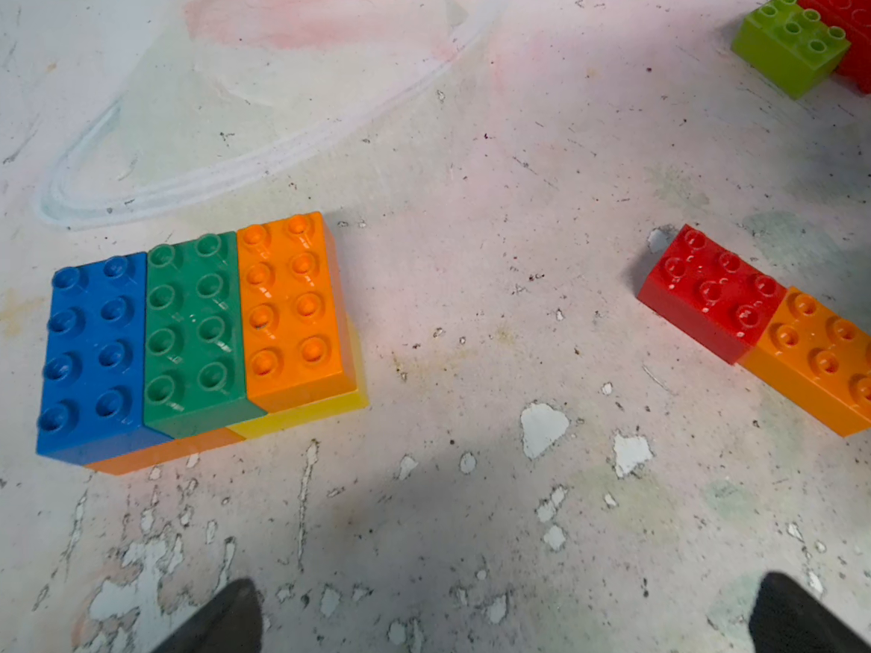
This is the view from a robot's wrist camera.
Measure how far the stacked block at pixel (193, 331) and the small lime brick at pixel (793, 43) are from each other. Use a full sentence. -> The direct distance between the stacked block and the small lime brick works out to 30.2 cm.
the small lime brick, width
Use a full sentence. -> The small lime brick has a width of 5.0 cm.
